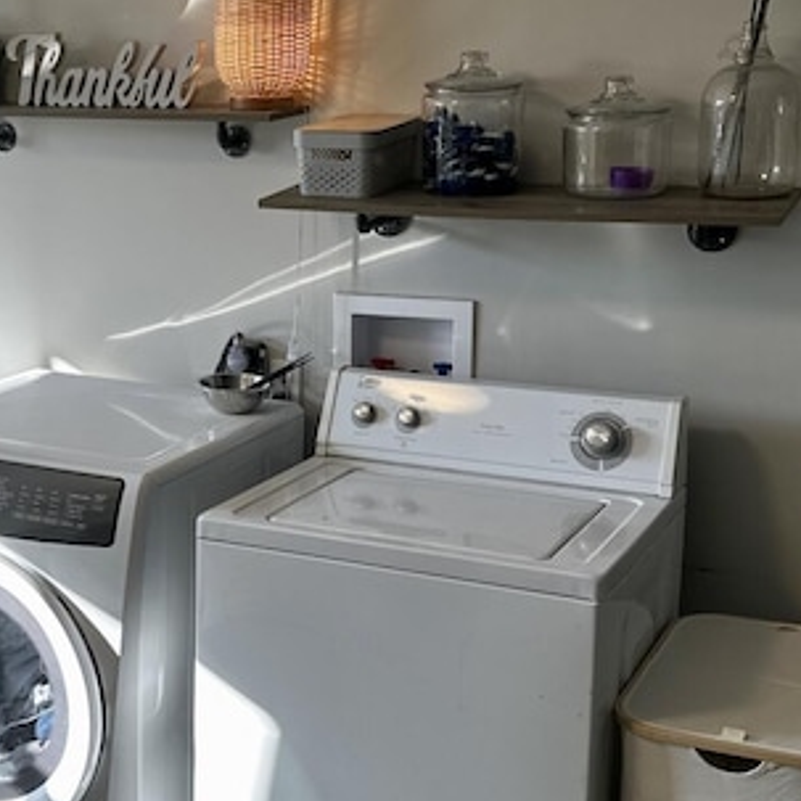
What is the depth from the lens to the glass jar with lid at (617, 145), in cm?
266.8
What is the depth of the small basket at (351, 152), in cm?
276.0
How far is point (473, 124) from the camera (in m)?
2.76
